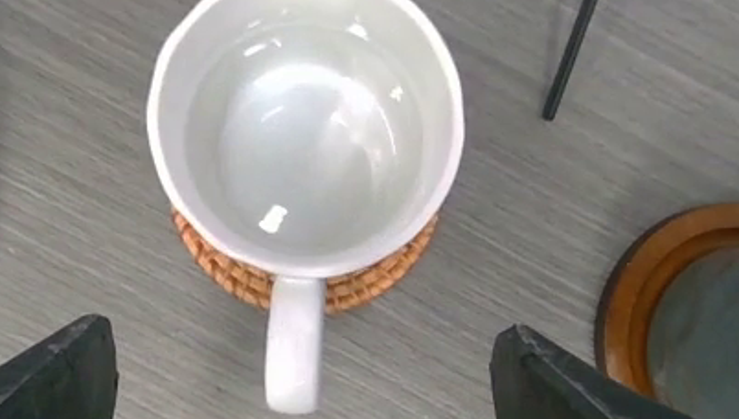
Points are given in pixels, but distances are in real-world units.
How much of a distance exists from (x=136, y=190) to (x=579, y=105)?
0.586ft

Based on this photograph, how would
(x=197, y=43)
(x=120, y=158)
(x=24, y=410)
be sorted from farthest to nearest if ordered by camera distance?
(x=120, y=158)
(x=197, y=43)
(x=24, y=410)

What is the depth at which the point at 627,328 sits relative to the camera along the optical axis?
1.007ft

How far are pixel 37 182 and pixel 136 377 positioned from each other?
0.085 m

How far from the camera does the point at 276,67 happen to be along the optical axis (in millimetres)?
276

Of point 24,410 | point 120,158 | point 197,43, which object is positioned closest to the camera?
point 24,410

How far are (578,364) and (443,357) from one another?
19.4cm

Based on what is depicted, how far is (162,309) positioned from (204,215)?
97 millimetres

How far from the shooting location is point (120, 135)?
30.8cm

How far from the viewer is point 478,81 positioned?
12.69 inches

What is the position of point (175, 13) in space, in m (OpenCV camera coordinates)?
(-0.077, -0.077, 0.314)

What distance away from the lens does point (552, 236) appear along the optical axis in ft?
1.047

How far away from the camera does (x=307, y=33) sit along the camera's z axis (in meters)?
0.256

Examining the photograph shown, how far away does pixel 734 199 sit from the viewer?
327mm

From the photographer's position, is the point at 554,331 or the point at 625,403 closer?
the point at 625,403

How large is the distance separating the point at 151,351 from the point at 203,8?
0.143 metres

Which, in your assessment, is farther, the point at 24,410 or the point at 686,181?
the point at 686,181

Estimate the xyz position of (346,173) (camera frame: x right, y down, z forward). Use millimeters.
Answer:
(-10, -14, 310)

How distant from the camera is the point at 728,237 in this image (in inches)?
12.42

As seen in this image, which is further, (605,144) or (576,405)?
(605,144)

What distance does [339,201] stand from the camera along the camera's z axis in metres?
0.310

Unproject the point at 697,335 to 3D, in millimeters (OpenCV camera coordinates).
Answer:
(106, 41, 264)
